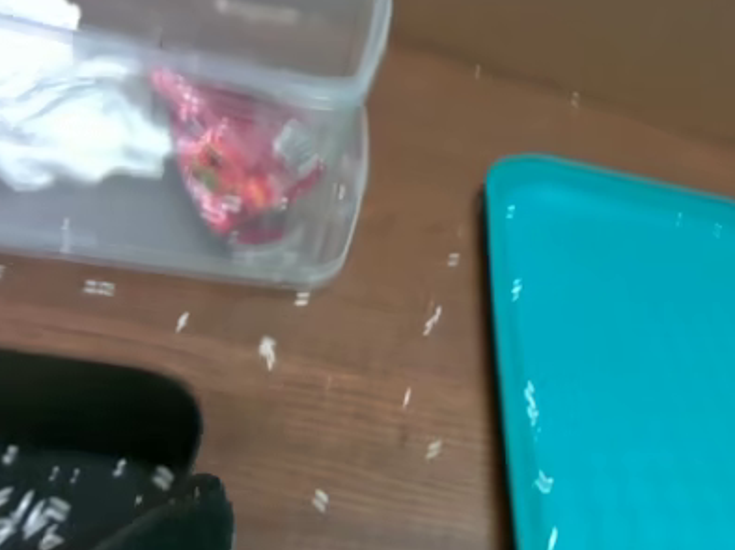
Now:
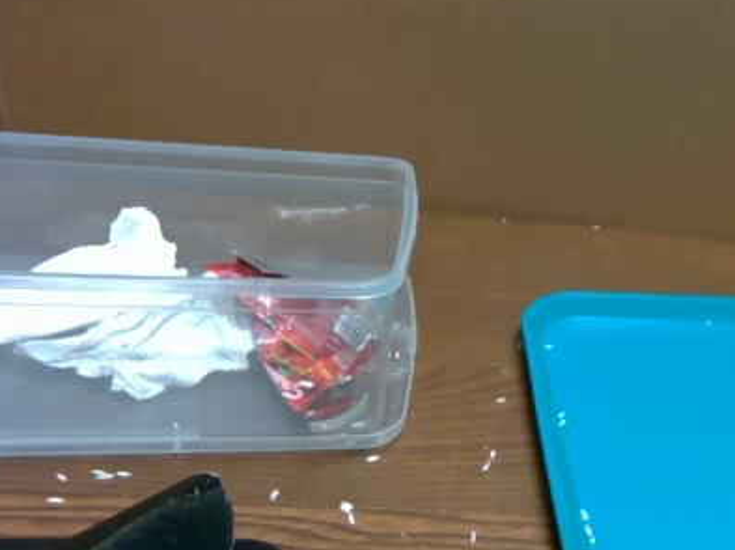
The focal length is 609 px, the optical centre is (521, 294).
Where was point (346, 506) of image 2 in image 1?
[265, 346]
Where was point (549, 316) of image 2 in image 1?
[517, 178]
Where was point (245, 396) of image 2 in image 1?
[155, 206]
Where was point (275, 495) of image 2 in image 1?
[184, 319]
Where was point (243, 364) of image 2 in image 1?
[156, 167]
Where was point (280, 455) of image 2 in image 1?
[194, 279]
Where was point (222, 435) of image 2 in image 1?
[124, 245]
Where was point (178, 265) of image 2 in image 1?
[83, 43]
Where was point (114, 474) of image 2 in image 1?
out of view
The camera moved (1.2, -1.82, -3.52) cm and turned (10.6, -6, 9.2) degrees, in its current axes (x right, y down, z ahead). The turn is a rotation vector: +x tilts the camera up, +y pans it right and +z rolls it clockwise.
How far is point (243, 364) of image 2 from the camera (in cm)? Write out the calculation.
Same point in image 1: (156, 167)
Lens distortion: small
With the camera's turn undone = (156, 167) rotated by (-10.6, 6, -9.2) degrees = (236, 336)
Disparity in y = 336 - 364 = -28 px
Pixels from centre = 336 - 294 = 42 px
Depth = (focal length * move down - pixels from centre * move ahead) / disparity = (609 * (-1.82) - 42 * (-3.52)) / (-28) = (-1108.38 - (-147.84)) / (-28) = -960.54 / (-28) = 34.3 cm
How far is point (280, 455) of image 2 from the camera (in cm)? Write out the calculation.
Same point in image 1: (194, 279)
Lens distortion: small
With the camera's turn undone = (194, 279) rotated by (-10.6, 6, -9.2) degrees = (277, 436)
Disparity in y = 436 - 455 = -19 px
Pixels from centre = 436 - 294 = 142 px
Depth = (focal length * move down - pixels from centre * move ahead) / disparity = (609 * (-1.82) - 142 * (-3.52)) / (-19) = (-1108.38 - (-499.84)) / (-19) = -608.54 / (-19) = 32.0 cm
